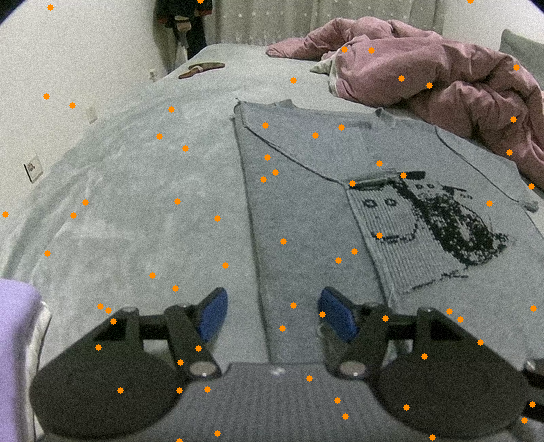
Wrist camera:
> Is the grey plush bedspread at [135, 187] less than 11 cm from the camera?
No
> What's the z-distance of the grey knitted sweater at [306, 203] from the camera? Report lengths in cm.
From the viewpoint of this photo, the grey knitted sweater at [306, 203] is 21.4 cm away.
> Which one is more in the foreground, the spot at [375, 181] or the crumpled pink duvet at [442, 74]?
For the spot at [375, 181] versus the crumpled pink duvet at [442, 74], closer to the camera is the spot at [375, 181].
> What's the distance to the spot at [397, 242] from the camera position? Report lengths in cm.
The distance from the camera to the spot at [397, 242] is 19.7 cm.
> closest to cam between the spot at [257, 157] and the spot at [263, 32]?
Of the spot at [257, 157] and the spot at [263, 32], the one in front from the camera's view is the spot at [257, 157].
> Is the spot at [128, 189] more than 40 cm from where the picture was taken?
No
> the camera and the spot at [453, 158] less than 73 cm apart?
Yes
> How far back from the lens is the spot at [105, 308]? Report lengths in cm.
In camera coordinates, the spot at [105, 308] has a depth of 13.9 cm.
